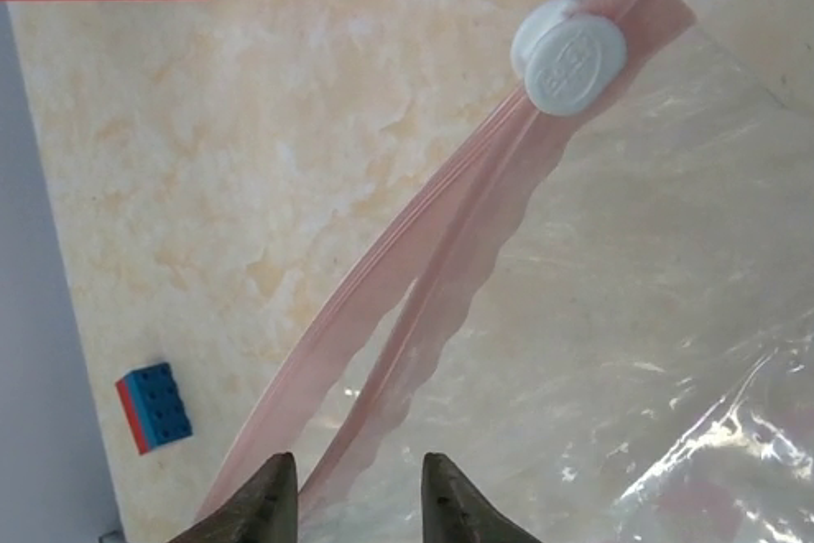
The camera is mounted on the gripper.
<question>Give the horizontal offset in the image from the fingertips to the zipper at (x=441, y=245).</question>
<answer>Roughly 3.5 centimetres to the right.</answer>
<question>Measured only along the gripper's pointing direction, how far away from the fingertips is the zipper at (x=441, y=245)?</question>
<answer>I'd say 18.5 centimetres.</answer>
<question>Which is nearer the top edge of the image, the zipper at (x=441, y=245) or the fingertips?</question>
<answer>The zipper at (x=441, y=245) is nearer the top of the image than the fingertips.</answer>
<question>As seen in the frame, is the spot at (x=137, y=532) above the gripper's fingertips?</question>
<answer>No.</answer>
